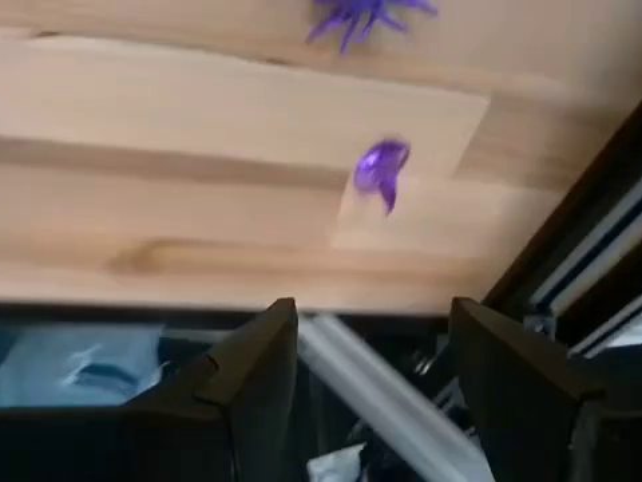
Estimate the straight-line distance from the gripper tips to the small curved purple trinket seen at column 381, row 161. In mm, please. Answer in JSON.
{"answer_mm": 57}
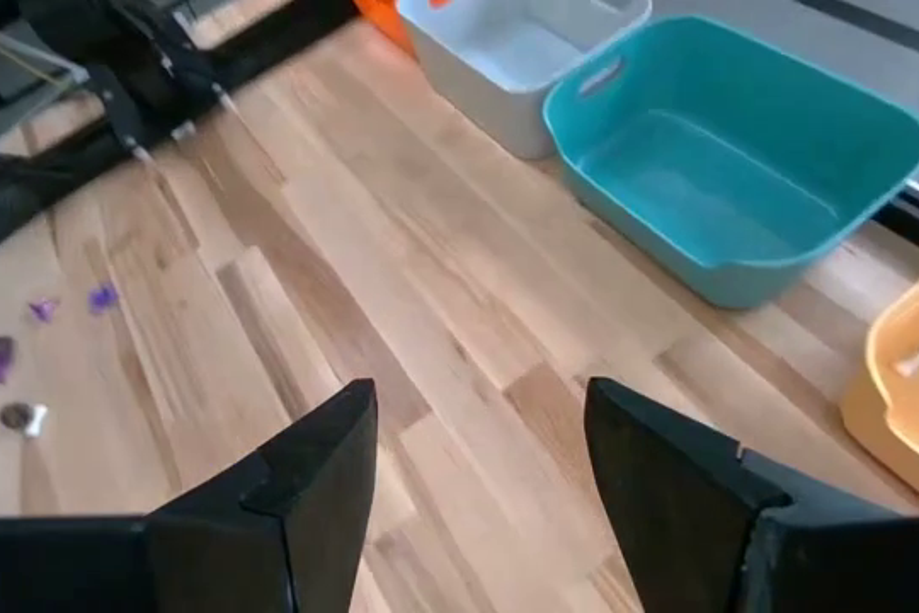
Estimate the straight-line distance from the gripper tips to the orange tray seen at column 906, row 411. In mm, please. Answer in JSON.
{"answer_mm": 328}
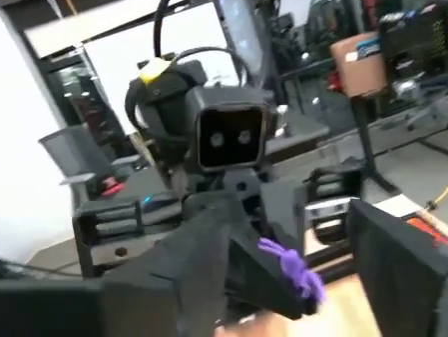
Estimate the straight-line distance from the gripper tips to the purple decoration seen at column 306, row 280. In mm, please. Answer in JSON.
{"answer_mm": 45}
